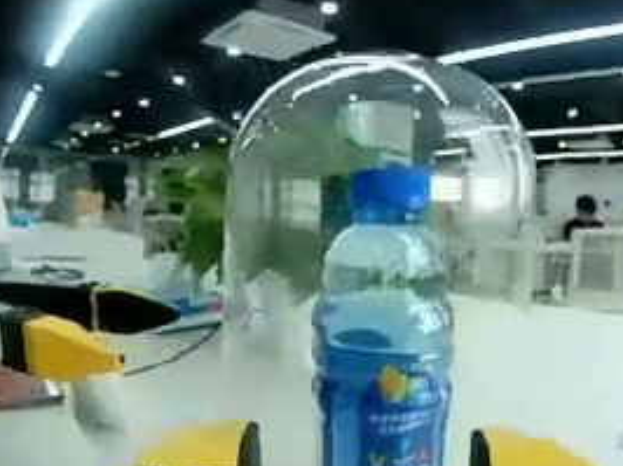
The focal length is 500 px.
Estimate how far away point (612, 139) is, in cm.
505.6
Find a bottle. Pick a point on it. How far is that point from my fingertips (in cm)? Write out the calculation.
Where the fingertips would meet: at (409, 394), depth ≈ 12.8 cm
Bottle: at (382, 314), depth ≈ 21.3 cm
Ahead = object depth - fingertip depth = 21.3 - 12.8 = 8.5 cm
Right of the fingertips ≈ -0.5 cm
Down from the fingertips ≈ -0.1 cm
Distance = sqrt(ahead^2 + right^2 + down^2) = sqrt(8.5^2 + (-0.5)^2 + (-0.1)^2) = 8.5 cm
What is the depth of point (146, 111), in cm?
526.7
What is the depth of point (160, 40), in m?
4.34
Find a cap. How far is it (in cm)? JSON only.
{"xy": [399, 186], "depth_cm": 22.8}
